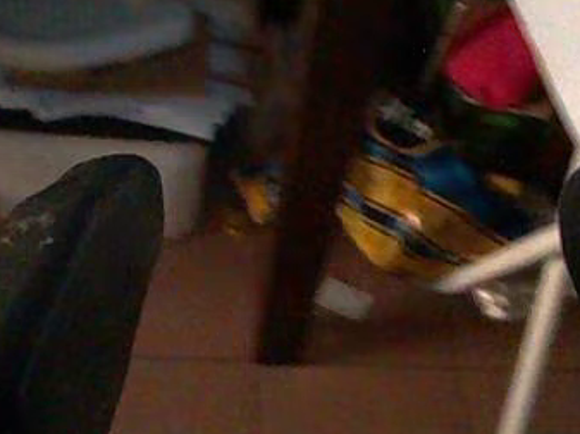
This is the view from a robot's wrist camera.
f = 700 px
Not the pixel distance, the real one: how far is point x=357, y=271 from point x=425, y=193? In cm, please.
17.1 centimeters
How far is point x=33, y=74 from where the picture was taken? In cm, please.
80.8 centimeters
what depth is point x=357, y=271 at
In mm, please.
957 millimeters
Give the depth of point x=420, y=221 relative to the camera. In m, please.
0.834 meters
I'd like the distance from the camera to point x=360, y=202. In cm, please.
85.7 centimeters
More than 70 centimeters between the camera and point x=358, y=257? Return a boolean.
True
